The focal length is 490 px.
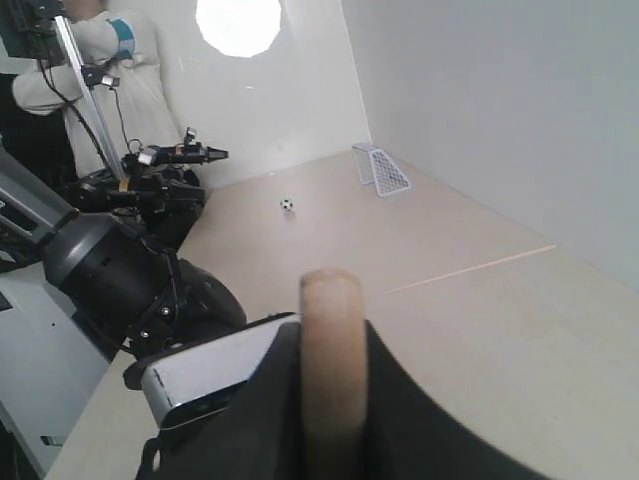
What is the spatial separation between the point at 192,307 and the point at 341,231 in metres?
0.769

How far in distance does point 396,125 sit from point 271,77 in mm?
694

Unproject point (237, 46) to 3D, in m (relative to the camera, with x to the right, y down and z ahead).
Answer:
(-0.318, -0.689, 1.963)

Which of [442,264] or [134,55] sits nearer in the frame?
[442,264]

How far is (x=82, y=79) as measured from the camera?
1250mm

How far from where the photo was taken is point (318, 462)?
0.288 ft

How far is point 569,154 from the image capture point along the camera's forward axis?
0.651 m

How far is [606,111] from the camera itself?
1.823 ft

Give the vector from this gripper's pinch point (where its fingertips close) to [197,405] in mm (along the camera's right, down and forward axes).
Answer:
(-52, 43, 86)

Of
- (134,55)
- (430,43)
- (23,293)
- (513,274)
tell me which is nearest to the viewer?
(513,274)

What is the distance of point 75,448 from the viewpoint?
0.583 m

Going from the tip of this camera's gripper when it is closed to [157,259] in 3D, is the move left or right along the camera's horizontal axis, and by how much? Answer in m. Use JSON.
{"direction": "left", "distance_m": 0.110}

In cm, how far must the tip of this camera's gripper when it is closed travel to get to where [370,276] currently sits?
70.8

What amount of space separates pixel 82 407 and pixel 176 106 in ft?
3.849

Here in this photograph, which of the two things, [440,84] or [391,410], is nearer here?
[391,410]

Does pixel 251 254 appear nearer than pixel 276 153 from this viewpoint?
Yes

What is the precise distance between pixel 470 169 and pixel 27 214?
2.856 ft

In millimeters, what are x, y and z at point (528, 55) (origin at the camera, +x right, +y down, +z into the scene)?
(292, -228, 687)

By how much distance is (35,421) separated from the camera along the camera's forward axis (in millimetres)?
1242

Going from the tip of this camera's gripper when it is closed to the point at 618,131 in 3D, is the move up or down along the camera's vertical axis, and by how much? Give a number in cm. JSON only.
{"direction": "up", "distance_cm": 13.1}

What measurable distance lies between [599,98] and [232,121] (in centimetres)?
163.8

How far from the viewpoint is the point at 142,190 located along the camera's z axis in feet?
3.347

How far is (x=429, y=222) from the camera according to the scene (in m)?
0.991

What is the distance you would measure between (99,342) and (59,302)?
0.148 meters

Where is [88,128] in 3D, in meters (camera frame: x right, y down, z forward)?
(-0.596, -0.239, 1.292)

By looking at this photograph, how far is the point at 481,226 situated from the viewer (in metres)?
0.897

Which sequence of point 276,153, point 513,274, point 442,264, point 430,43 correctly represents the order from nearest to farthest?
1. point 513,274
2. point 442,264
3. point 430,43
4. point 276,153
